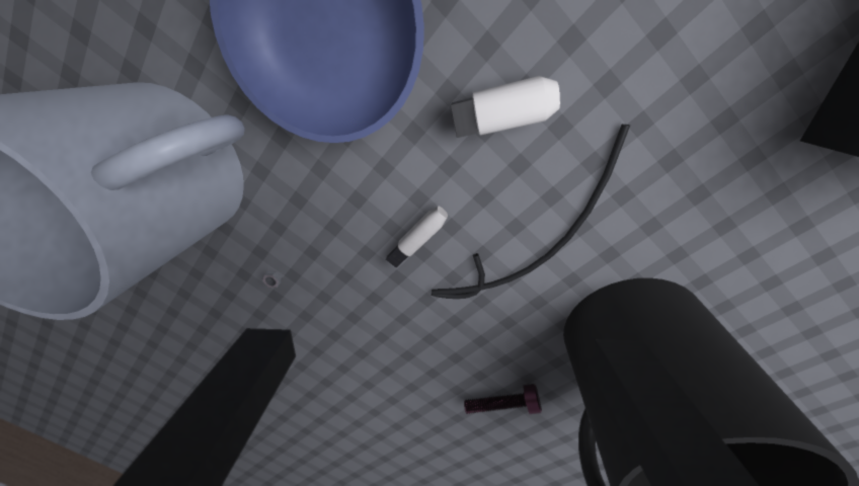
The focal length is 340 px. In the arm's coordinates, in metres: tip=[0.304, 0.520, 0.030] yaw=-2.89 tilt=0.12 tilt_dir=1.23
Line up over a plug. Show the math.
Plug: at (417, 236)
Going straight down, the gripper lands at: (454, 219)
Gap right in the picture ≈ -0.018 m
Gap up in the picture ≈ -0.006 m
Picture right, in the arm's axes = (cos(yaw), sin(yaw)) = (cos(-2.89), sin(-2.89)) = (-0.969, -0.249)
Picture up, in the arm's axes = (-sin(yaw), cos(yaw)) = (0.249, -0.969)
Move = gap right * picture right + gap up * picture up = -0.018 * (-0.969, -0.249) + (-0.006) * (0.249, -0.969) = (0.016, 0.010) m
New position = tip + move = (0.304, 0.520) + (0.016, 0.010) = (0.320, 0.530) m
Distance to move = sqrt(0.016^2 + 0.010^2) = 0.019 m
Lined up already (within 0.02 m)? 0.019 < 0.02, so yes
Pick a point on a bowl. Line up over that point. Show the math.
Bowl: at (323, 61)
Going straight down, the gripper lands at: (454, 219)
Gap right in the picture ≈ -0.060 m
Gap up in the picture ≈ 0.076 m
Picture right, in the arm's axes = (cos(yaw), sin(yaw)) = (cos(-2.89), sin(-2.89)) = (-0.969, -0.249)
Picture up, in the arm's axes = (-sin(yaw), cos(yaw)) = (0.249, -0.969)
Move = gap right * picture right + gap up * picture up = -0.060 * (-0.969, -0.249) + 0.076 * (0.249, -0.969) = (0.077, -0.059) m
New position = tip + move = (0.304, 0.520) + (0.077, -0.059) = (0.381, 0.461) m
Distance to move = sqrt(0.077^2 + (-0.059)^2) = 0.097 m
Lined up already (within 0.02 m)? 0.097 >= 0.02, so no
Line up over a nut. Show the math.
Nut: at (269, 280)
Going straight down, the gripper lands at: (454, 219)
Gap right in the picture ≈ -0.117 m
Gap up in the picture ≈ -0.049 m
Picture right, in the arm's axes = (cos(yaw), sin(yaw)) = (cos(-2.89), sin(-2.89)) = (-0.969, -0.249)
Picture up, in the arm's axes = (-sin(yaw), cos(yaw)) = (0.249, -0.969)
Move = gap right * picture right + gap up * picture up = -0.117 * (-0.969, -0.249) + (-0.049) * (0.249, -0.969) = (0.101, 0.077) m
New position = tip + move = (0.304, 0.520) + (0.101, 0.077) = (0.405, 0.597) m
Distance to move = sqrt(0.101^2 + 0.077^2) = 0.127 m
Lined up already (within 0.02 m)? 0.127 >= 0.02, so no
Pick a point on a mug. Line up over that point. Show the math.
Mug: at (703, 379)
Going straight down, the gripper lands at: (454, 219)
Gap right in the picture ≈ 0.102 m
Gap up in the picture ≈ -0.032 m
Picture right, in the arm's axes = (cos(yaw), sin(yaw)) = (cos(-2.89), sin(-2.89)) = (-0.969, -0.249)
Picture up, in the arm's axes = (-sin(yaw), cos(yaw)) = (0.249, -0.969)
Move = gap right * picture right + gap up * picture up = 0.102 * (-0.969, -0.249) + (-0.032) * (0.249, -0.969) = (-0.107, 0.006) m
New position = tip + move = (0.304, 0.520) + (-0.107, 0.006) = (0.197, 0.526) m
Distance to move = sqrt((-0.107)^2 + 0.006^2) = 0.107 m
Lined up already (within 0.02 m)? 0.107 >= 0.02, so no
